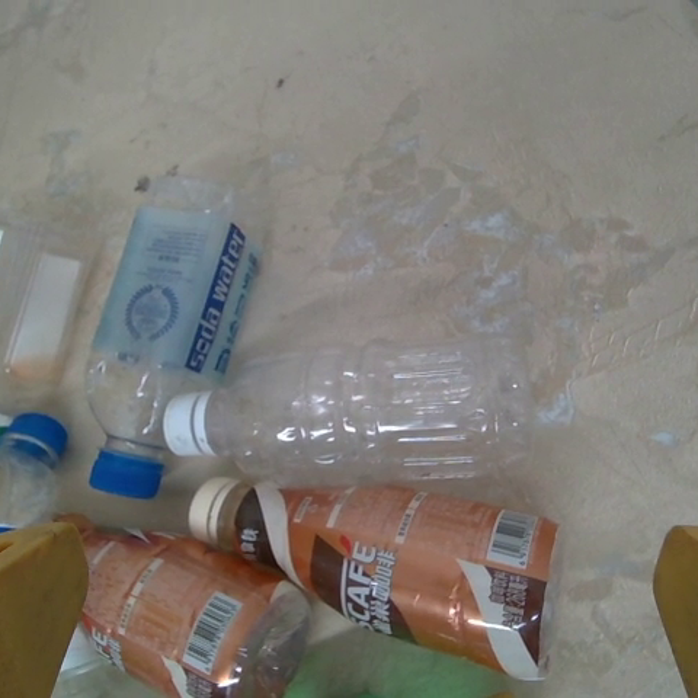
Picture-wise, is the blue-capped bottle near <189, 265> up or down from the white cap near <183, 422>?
up
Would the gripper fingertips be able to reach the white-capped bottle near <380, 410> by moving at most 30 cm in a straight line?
Yes.
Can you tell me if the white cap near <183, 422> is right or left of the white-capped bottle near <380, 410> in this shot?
left
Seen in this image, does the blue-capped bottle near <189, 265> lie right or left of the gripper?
left
